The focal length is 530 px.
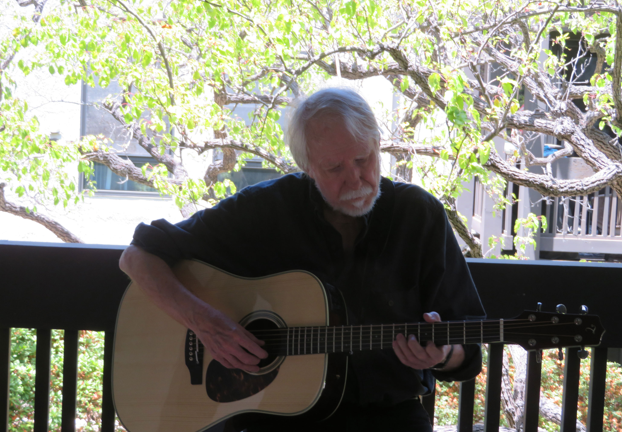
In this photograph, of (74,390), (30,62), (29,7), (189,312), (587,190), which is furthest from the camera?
(29,7)

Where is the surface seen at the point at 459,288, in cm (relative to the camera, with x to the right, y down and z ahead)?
(38, 19, 136)

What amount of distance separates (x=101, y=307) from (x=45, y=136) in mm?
3050

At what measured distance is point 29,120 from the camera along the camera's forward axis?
14.2 ft

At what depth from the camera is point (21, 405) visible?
145 inches

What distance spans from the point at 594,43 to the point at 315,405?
4283 millimetres

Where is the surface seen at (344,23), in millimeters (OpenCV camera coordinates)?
(220, -1267, 3482)

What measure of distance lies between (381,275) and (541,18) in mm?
3347

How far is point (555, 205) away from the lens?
5.16m

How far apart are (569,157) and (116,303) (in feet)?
17.0

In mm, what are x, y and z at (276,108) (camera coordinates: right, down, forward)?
(-270, -846, 4171)

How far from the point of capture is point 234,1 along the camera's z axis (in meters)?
3.59

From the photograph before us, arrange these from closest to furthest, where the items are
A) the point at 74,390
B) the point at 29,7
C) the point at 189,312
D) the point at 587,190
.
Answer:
1. the point at 189,312
2. the point at 74,390
3. the point at 587,190
4. the point at 29,7

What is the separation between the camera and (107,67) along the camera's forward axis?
382 centimetres

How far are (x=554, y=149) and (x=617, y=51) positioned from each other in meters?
2.67

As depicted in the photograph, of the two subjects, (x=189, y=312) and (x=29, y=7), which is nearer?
(x=189, y=312)

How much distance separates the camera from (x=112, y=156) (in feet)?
15.3

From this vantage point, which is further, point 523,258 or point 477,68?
point 523,258

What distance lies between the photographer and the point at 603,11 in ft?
9.81

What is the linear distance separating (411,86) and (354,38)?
936 mm

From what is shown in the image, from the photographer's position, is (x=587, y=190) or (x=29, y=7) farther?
(x=29, y=7)

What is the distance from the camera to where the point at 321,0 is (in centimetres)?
367

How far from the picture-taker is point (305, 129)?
146cm
